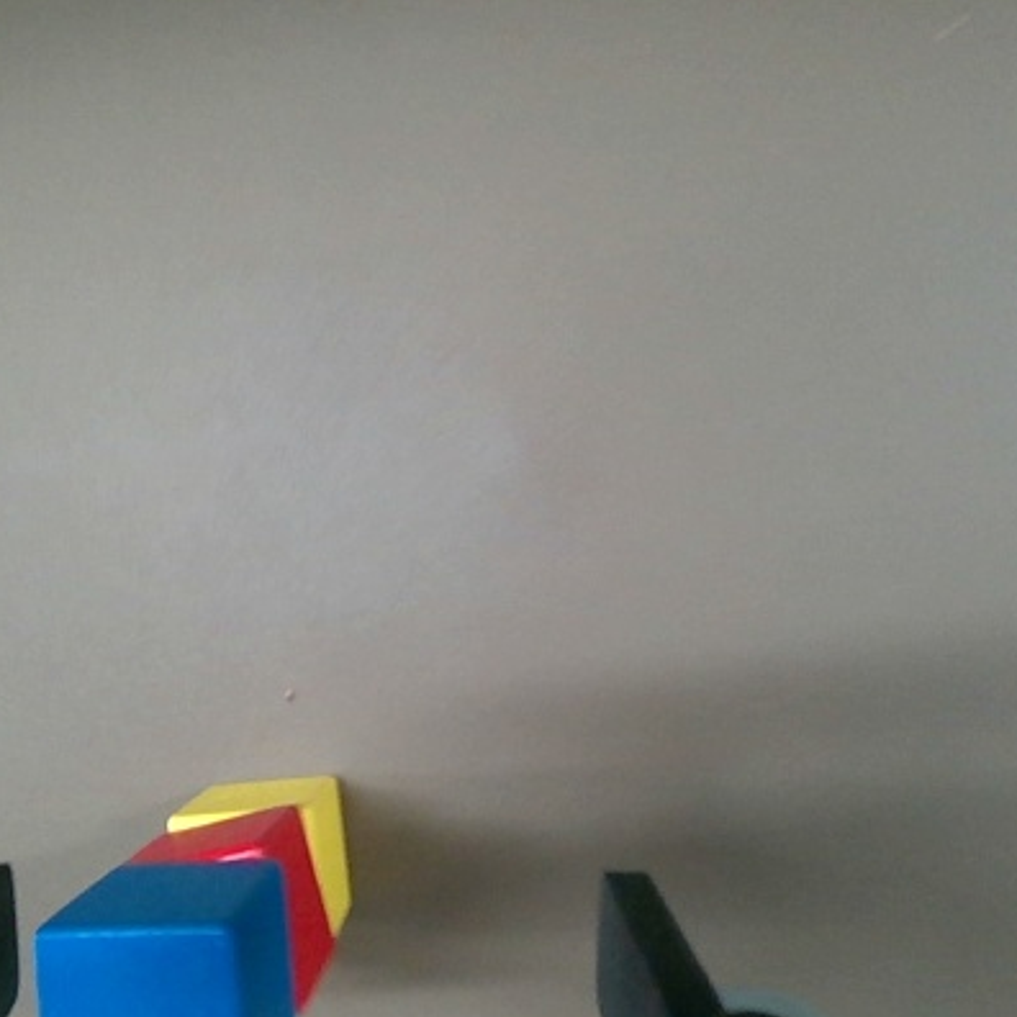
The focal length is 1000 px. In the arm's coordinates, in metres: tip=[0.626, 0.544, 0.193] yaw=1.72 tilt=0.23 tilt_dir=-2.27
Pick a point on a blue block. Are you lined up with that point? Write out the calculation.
Blue block: pixel (168, 997)
Spot straight below the gripper: (434, 729)
Error right in the image ≈ -0.043 m
Error up in the image ≈ -0.036 m
Image right, in the arm's axes = (cos(yaw), sin(yaw)) = (cos(1.72), sin(1.72)) = (-0.149, 0.989)
Image up, in the arm's axes = (-sin(yaw), cos(yaw)) = (-0.989, -0.149)
Move = error right * image right + error up * image up = -0.043 * (-0.149, 0.989) + (-0.036) * (-0.989, -0.149) = (0.042, -0.037) m
New position = tip + move = (0.626, 0.544) + (0.042, -0.037) = (0.668, 0.507) m
Distance to move = sqrt(0.042^2 + (-0.037)^2) = 0.056 m
Lined up (within 0.02 m)? 0.056 >= 0.02, so no
